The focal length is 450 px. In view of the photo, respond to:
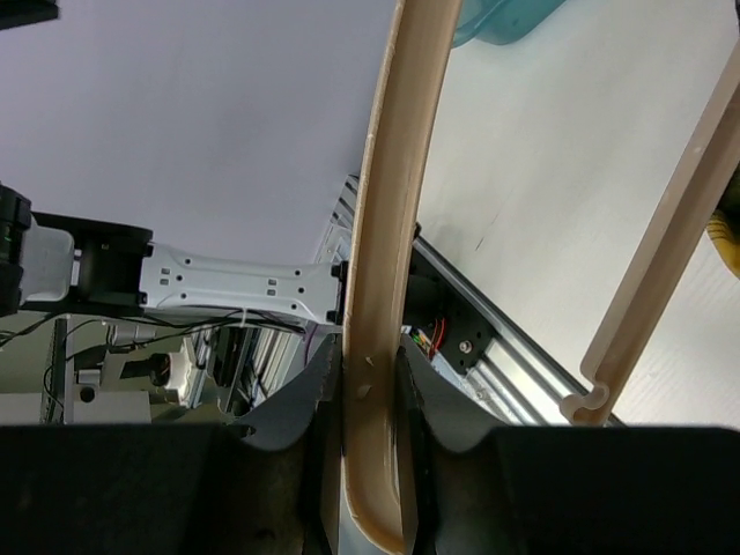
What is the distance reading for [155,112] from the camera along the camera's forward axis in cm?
59.0

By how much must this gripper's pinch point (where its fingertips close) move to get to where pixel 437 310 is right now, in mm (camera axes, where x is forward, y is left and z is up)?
(397, -78, -14)

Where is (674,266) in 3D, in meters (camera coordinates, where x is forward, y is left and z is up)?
(0.132, -0.089, 0.005)

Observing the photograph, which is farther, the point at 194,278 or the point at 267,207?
the point at 267,207

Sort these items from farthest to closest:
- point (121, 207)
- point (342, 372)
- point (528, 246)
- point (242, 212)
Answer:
1. point (242, 212)
2. point (121, 207)
3. point (528, 246)
4. point (342, 372)

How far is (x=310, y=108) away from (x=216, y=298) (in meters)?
0.384

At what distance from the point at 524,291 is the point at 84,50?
569mm

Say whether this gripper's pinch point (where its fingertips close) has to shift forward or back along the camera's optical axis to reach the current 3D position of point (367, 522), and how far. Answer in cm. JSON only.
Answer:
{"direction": "back", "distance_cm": 2.7}

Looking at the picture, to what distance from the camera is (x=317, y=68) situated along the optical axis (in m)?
0.652

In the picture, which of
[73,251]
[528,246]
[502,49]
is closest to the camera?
[73,251]

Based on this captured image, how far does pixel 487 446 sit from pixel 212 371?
47.74 inches

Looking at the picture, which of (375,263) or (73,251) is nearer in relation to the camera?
(375,263)

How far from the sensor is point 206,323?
0.771 m

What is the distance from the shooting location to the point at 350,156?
761 mm

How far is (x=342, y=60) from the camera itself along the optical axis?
66.2 centimetres

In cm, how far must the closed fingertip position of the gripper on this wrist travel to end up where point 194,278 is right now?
30.9

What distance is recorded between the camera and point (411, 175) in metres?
0.113

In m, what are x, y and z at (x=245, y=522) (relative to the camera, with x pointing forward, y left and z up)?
(0.043, 0.012, -0.023)

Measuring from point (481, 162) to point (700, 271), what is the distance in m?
0.267

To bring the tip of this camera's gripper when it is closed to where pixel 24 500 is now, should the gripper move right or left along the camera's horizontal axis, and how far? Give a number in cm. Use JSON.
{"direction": "left", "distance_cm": 2.2}

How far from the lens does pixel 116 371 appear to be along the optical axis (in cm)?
80.7

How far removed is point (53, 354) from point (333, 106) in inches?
25.88

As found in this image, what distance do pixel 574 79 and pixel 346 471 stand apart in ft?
1.514

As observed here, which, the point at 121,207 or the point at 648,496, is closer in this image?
the point at 648,496

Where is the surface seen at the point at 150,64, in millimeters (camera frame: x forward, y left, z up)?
(557, 278, 272)

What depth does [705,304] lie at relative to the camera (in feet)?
1.096

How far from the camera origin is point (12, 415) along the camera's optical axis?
215.8cm
